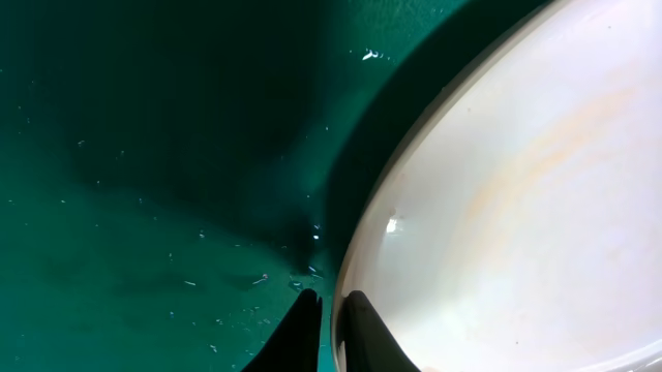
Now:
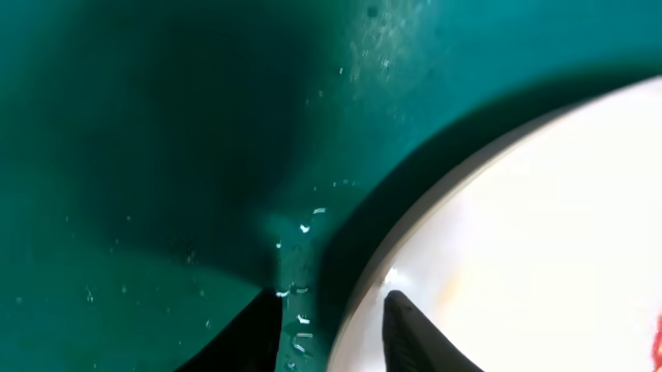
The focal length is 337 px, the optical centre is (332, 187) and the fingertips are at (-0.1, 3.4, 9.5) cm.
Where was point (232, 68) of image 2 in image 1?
out of view
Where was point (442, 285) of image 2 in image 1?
[473, 194]
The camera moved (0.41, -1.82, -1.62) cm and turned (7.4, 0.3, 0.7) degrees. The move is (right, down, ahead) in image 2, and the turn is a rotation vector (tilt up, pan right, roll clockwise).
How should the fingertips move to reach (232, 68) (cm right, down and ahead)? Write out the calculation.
In image 1: out of view, so can't triangulate
Depth ≈ 7.9 cm
Right of the camera = (x - centre x) * depth / focal length = (232 - 332) * 7.9 / 337 = -2.3 cm
Down from the camera = (y - centre y) * depth / focal length = (68 - 187) * 7.9 / 337 = -2.8 cm
From the fingertips = (right, down, depth) - fingertips = (-2.3, -2.8, 7.9) - (-0.1, 3.4, 9.5) = (-2.2, -6.2, -1.6) cm
Between the fingers? no
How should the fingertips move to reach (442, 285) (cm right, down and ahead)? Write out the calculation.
In image 1: (473, 194)
Lens distortion: small
With the camera's turn undone = (473, 194) rotated by (-7.4, -0.3, -0.7) degrees = (473, 236)
Disparity in y = 236 - 285 = -49 px
Pixels from centre = 236 - 187 = 49 px
Depth = (focal length * move down - pixels from centre * move ahead) / disparity = (337 * (-1.82) - 49 * (-1.62)) / (-49) = (-613.34 - (-79.38)) / (-49) = -533.96 / (-49) = 10.9 cm
Right of the camera = (x - centre x) * depth / focal length = (442 - 332) * 10.9 / 337 = 3.6 cm
Down from the camera = (y - centre y) * depth / focal length = (285 - 187) * 10.9 / 337 = 3.2 cm
From the fingertips = (right, down, depth) - fingertips = (3.6, 3.2, 10.9) - (-0.1, 3.4, 9.5) = (3.7, -0.2, 1.4) cm
Between the fingers? maybe
